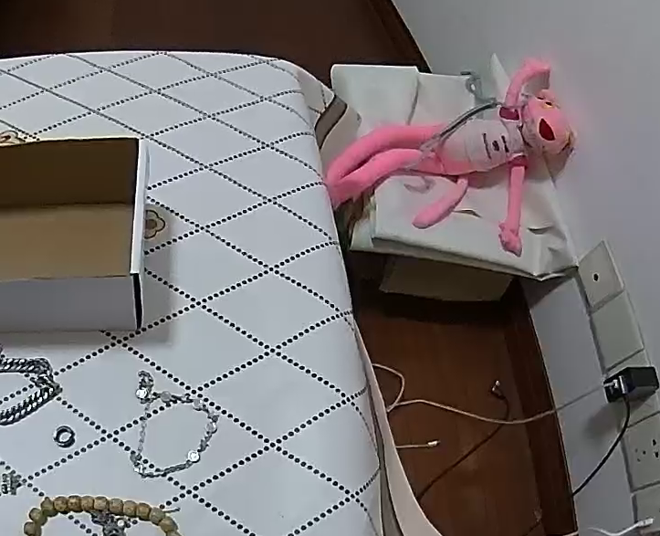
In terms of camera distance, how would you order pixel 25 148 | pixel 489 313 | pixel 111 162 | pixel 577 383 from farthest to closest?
pixel 489 313 > pixel 577 383 > pixel 111 162 > pixel 25 148

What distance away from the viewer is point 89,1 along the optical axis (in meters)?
1.32

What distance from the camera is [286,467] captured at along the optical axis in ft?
1.12

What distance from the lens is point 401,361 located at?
3.011 ft

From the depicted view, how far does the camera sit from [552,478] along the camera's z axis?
0.83 m

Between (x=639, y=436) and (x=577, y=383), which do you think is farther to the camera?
(x=577, y=383)

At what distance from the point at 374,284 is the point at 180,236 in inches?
23.61

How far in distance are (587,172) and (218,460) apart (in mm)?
728

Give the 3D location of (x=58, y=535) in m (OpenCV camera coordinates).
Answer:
(-0.160, 0.157, 0.279)

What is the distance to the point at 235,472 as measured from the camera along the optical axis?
33.3 centimetres

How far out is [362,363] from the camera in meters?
0.41

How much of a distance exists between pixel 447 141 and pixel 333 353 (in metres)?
0.60

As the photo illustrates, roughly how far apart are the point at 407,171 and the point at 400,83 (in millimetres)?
208

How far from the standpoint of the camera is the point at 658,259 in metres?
0.67

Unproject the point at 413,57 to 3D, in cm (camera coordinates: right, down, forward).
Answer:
(23.1, -54.9, 138.1)

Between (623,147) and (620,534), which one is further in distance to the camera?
(623,147)

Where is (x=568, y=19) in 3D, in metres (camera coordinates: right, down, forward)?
(0.404, -0.423, 0.808)

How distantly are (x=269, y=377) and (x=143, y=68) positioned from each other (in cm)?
34.9

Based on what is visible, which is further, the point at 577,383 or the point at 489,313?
the point at 489,313

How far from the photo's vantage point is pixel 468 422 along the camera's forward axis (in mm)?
893

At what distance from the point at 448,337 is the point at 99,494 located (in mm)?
756

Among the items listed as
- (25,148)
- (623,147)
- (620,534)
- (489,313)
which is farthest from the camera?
(489,313)

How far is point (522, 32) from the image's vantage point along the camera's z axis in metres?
0.93
